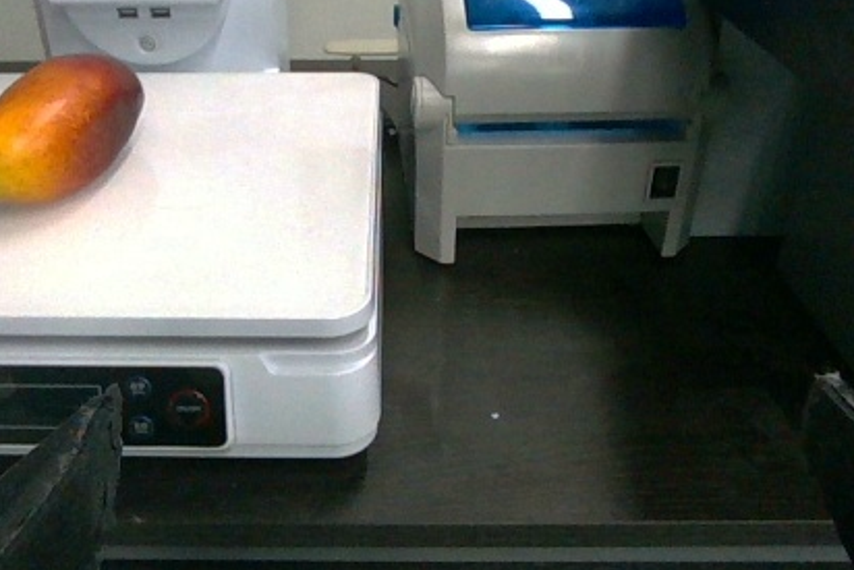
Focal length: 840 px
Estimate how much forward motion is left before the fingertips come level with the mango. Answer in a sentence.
Along the tool axis, the mango sits beyond the tool tip by 28.4 centimeters.
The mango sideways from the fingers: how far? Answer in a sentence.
Laterally, the mango lies away from the gripper tips by 16.2 centimeters to the left.
